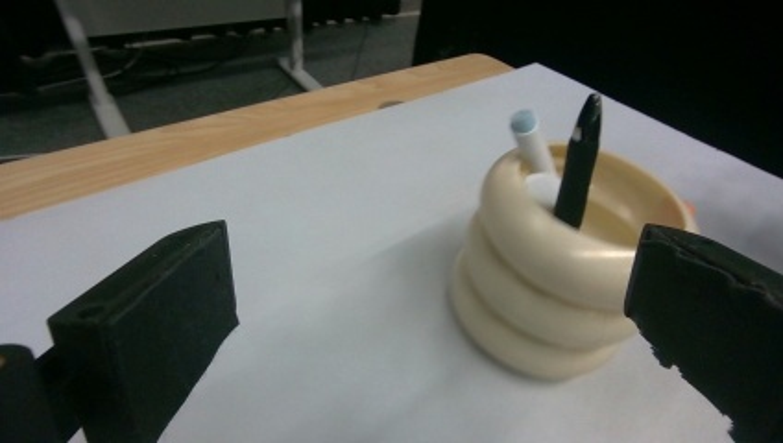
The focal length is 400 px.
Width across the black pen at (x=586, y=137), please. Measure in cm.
1.1 cm.
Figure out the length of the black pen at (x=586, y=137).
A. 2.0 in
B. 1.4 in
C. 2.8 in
A
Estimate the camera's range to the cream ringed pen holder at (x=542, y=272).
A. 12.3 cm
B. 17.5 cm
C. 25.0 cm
B
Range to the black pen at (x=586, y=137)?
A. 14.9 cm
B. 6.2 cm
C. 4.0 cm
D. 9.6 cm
A
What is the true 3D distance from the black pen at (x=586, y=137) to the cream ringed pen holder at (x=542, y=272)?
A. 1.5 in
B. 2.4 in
B
